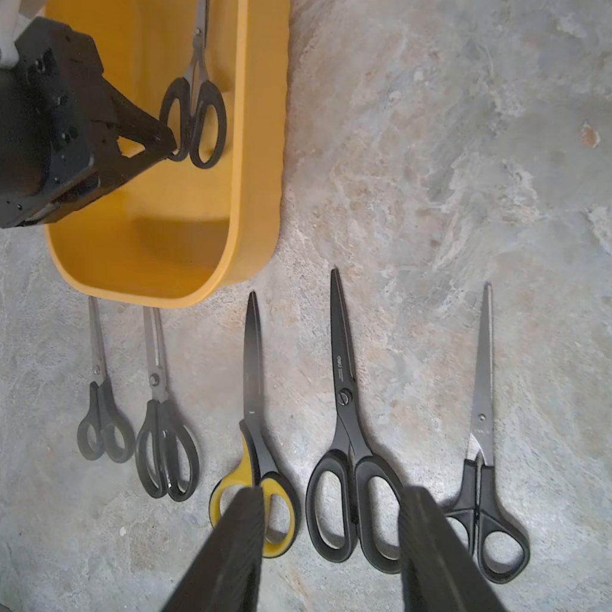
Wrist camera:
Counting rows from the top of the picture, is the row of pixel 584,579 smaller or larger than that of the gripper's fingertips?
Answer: Larger
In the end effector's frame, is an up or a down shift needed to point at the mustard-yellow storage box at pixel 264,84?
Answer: Up
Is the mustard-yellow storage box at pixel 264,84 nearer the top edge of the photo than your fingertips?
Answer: Yes
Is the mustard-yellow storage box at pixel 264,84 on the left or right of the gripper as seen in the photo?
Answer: Left
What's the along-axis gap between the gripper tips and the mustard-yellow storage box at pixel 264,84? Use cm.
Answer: ~18.4 cm
